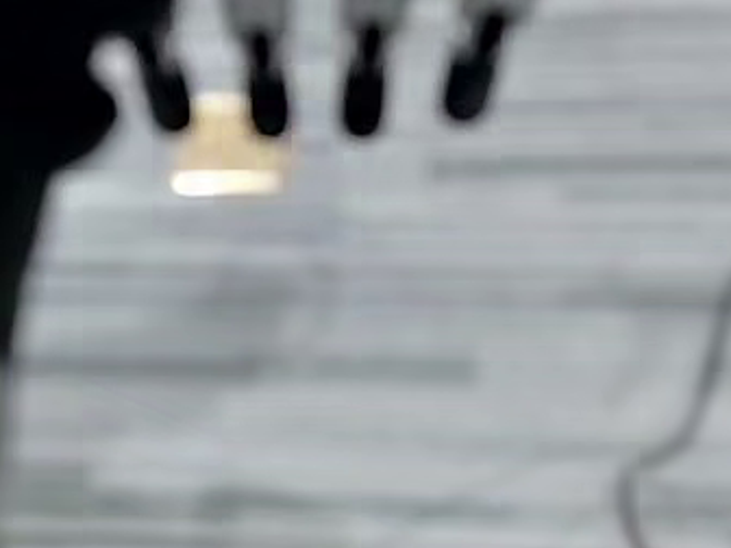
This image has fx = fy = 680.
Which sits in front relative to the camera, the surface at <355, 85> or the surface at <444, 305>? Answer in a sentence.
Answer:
The closer one is the surface at <355, 85>.
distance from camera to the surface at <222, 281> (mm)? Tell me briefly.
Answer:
Roughly 616 mm.
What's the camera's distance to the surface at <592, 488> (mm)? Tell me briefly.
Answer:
575 mm from the camera.
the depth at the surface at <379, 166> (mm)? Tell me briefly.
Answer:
647 mm, roughly.
